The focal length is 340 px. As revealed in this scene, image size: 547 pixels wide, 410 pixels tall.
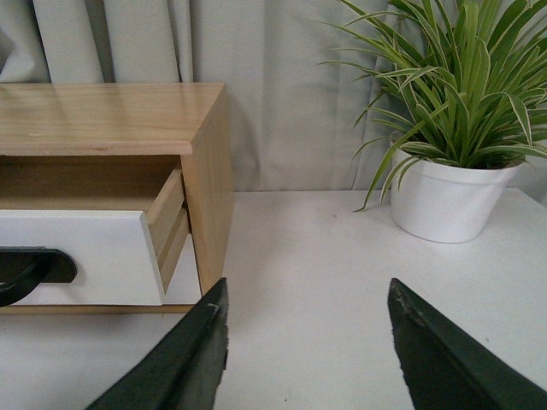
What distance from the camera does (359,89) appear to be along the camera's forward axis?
540mm

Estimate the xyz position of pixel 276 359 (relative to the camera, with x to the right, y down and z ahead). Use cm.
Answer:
(0.3, 15.1, 34.1)

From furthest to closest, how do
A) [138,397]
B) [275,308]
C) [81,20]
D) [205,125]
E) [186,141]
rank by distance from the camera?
[81,20], [275,308], [205,125], [186,141], [138,397]

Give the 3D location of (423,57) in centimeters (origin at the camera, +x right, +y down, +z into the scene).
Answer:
(21.8, -22.1, 49.3)

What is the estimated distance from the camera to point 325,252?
488 millimetres

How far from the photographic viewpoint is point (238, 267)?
1.509 feet

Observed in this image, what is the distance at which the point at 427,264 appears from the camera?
46.3 cm

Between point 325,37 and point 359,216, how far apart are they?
28.4 cm

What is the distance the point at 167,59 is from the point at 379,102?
0.330 meters

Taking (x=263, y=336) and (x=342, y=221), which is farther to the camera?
(x=342, y=221)

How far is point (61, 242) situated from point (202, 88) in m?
0.323

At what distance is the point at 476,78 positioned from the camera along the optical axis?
405mm

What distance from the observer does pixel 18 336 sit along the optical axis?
0.365 m

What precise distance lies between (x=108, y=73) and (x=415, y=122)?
1.527 feet

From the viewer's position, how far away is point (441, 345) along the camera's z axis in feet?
0.237

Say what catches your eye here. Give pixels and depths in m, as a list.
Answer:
- drawer (76, 257): 0.221 m

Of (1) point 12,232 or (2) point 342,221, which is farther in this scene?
(2) point 342,221

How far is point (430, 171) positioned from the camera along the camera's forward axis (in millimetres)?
449
